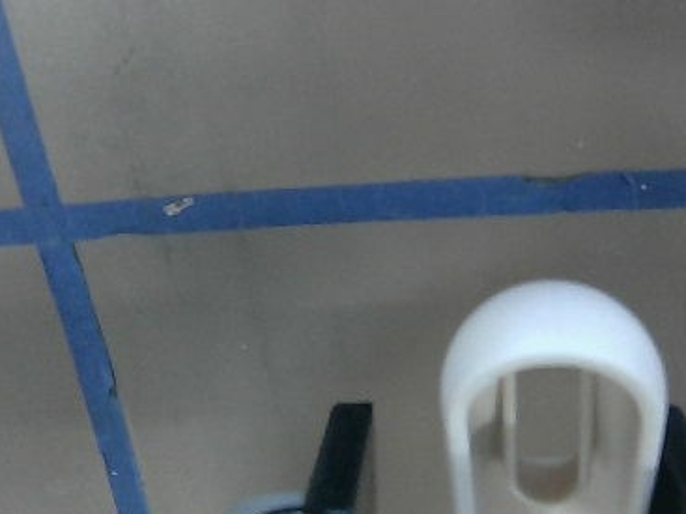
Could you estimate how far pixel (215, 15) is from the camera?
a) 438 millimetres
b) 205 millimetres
b
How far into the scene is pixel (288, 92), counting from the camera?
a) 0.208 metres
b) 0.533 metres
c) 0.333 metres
a
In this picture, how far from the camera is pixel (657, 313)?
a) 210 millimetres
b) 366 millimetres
a
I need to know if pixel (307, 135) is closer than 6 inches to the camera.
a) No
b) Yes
a
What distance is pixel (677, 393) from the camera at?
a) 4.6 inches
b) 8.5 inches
b
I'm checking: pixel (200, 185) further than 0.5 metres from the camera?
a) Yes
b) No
b
